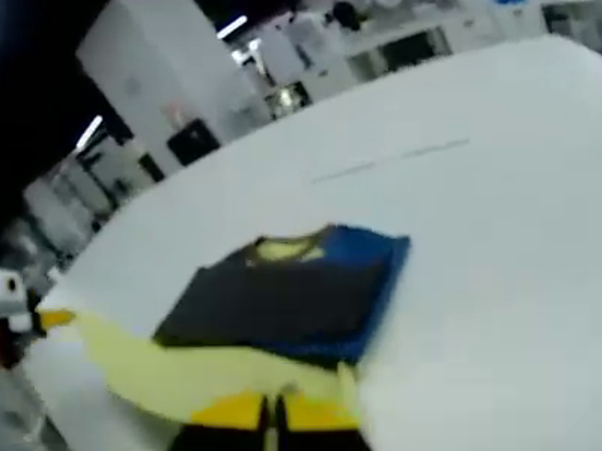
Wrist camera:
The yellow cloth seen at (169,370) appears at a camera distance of 0.28m.
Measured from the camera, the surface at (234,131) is 2.93m away.
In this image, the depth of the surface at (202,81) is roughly 2.72m.
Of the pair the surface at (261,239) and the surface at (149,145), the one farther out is the surface at (149,145).
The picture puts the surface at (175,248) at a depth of 0.68m.
